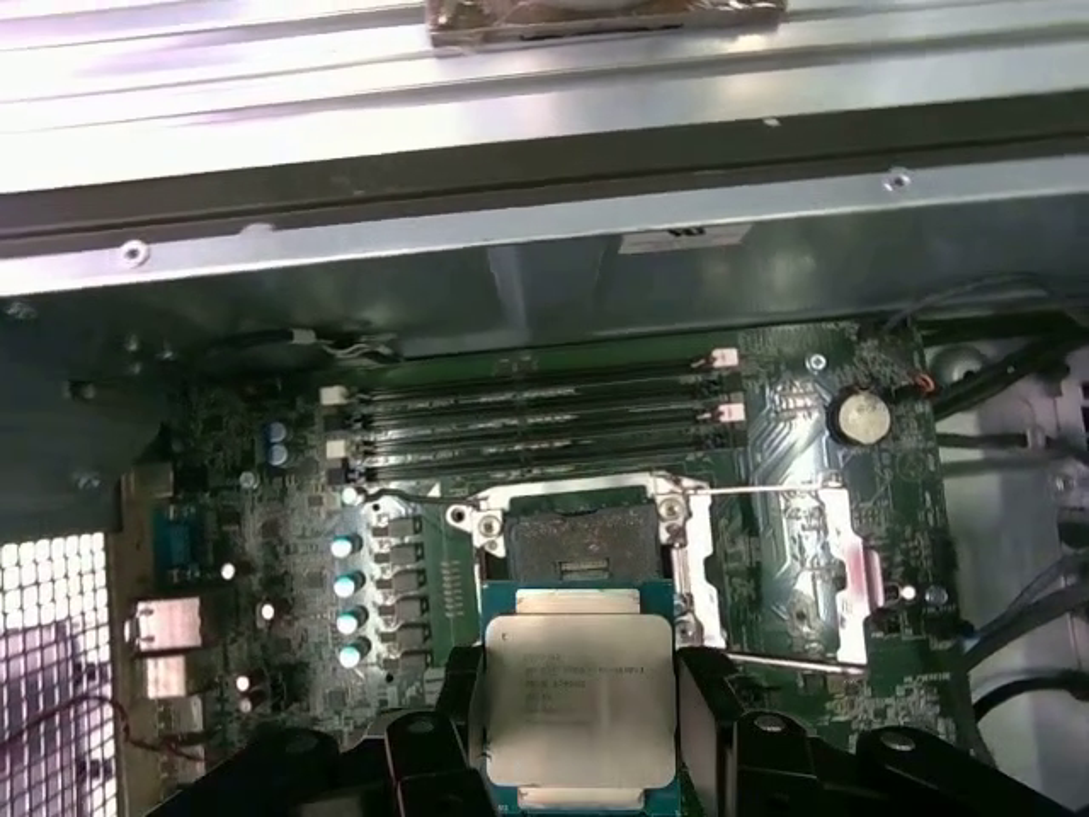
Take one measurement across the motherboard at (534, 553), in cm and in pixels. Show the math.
Physical size ~ 30.3 cm
Endpoints: (158, 577), (944, 528)
Size in pixels = sqrt((944 - 158)**2 + (577 - 528)**2) = 788 px
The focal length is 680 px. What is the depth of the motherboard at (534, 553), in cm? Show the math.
Distance = focal length * physical size / size in pixels = 680 * 30.3 / 788 = 26.1 cm
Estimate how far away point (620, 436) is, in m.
0.265
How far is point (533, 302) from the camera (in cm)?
20.8
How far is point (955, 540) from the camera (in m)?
0.273
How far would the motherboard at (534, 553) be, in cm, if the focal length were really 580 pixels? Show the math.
Distance = focal length * physical size / size in pixels = 580 * 30.3 / 788 = 22.3 cm
